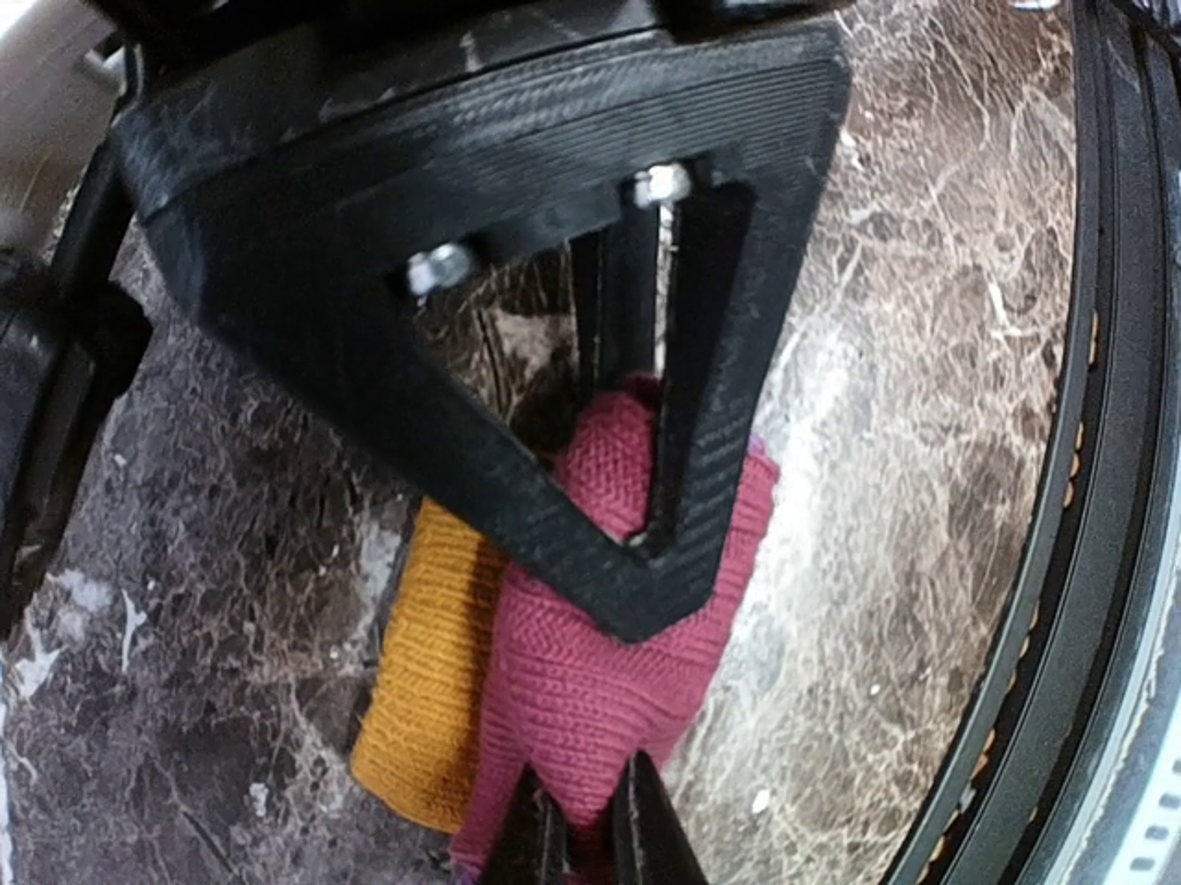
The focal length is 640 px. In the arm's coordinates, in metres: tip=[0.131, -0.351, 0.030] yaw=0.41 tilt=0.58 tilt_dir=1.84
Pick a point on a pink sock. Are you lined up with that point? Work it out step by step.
Pink sock: at (576, 699)
Where the gripper would land: (588, 775)
Offset right in the picture ≈ -0.003 m
Offset up in the picture ≈ 0.016 m
Picture right, in the arm's axes = (cos(yaw), sin(yaw)) = (cos(0.41), sin(0.41)) = (0.917, 0.399)
Picture up, in the arm's axes = (-sin(yaw), cos(yaw)) = (-0.399, 0.917)
Move = offset right × picture right + offset up × picture up = -0.003 × (0.917, 0.399) + 0.016 × (-0.399, 0.917) = (-0.009, 0.013) m
Target = tip + move = (0.131, -0.351) + (-0.009, 0.013) = (0.122, -0.338) m
Length of the move = √((-0.009)² + 0.013²) = 0.016 m
Lined up (within 0.02 m)? 0.016 < 0.02, so yes
